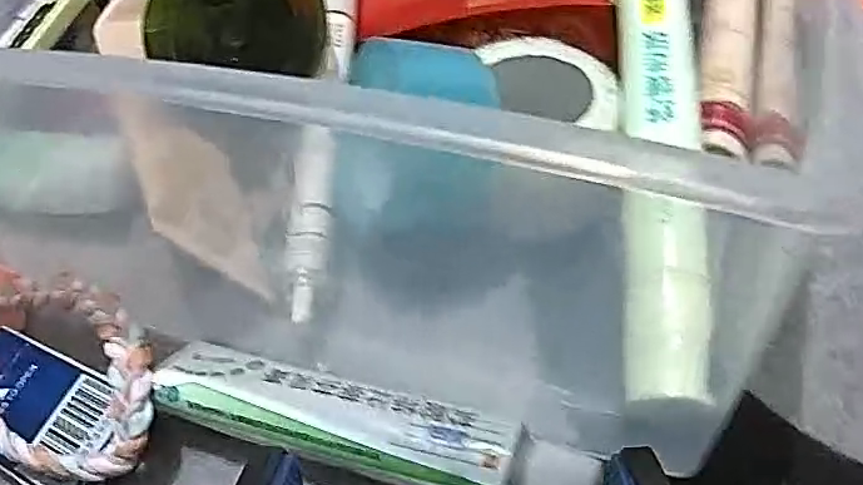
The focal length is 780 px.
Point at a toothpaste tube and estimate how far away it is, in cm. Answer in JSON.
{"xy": [362, 419], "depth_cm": 12.2}
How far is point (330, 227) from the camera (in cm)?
10.0
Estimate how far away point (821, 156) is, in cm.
7.0
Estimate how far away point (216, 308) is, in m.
0.134
